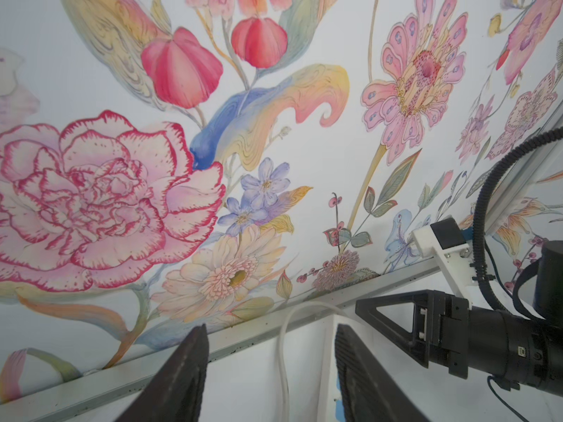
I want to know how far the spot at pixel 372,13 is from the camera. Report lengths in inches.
Around 7.2 in.
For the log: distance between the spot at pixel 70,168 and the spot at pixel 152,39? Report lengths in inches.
That's roughly 3.3 in.
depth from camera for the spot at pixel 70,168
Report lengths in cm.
Close to 13.4 cm.
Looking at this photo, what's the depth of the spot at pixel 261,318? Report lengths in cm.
Approximately 31.7 cm.
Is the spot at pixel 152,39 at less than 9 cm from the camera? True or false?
false
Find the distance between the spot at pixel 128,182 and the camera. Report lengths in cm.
It's about 15.4 cm away.
